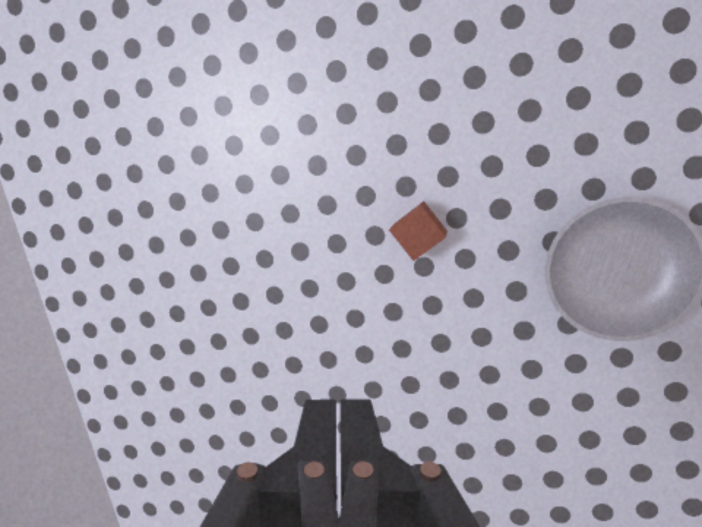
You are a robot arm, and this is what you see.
Is the spot at pixel x=73, y=505 nearer to the point the photo was taken from than the bowl near x=626, y=268? Answer: no
Where along the depth axis is the spot at pixel x=261, y=49, counting from the camera? (in centimeters) Answer: approximately 37.4 centimetres
Can you tell if the cube near x=419, y=230 is closer to the camera than the spot at pixel x=265, y=378? Answer: yes
Measure the cube near x=419, y=230 to the bowl near x=626, y=268, straight line. (in centimeters) Answer: approximately 13.3 centimetres
the spot at pixel x=487, y=240 further than 20 centimetres from cam Answer: yes
If I'm looking through this camera, how far away is the spot at pixel x=626, y=491? (in centimeters) Answer: approximately 39.1 centimetres
